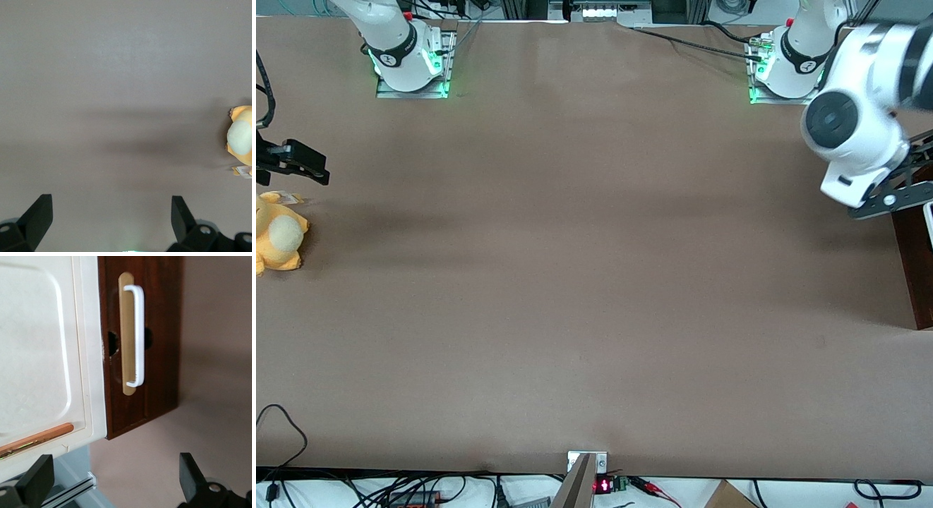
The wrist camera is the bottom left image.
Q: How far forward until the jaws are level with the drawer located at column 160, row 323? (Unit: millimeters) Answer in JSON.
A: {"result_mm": 272}
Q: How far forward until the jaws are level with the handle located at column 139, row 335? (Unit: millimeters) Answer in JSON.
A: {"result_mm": 197}
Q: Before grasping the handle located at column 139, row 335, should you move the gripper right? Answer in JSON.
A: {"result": true}
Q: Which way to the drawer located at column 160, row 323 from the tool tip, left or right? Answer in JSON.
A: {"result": "right"}
